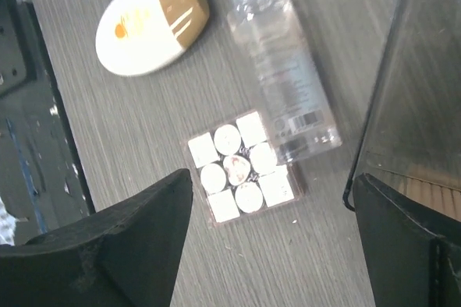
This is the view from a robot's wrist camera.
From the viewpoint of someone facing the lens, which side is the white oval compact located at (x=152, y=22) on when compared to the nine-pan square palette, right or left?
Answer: right
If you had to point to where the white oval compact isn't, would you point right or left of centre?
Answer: right
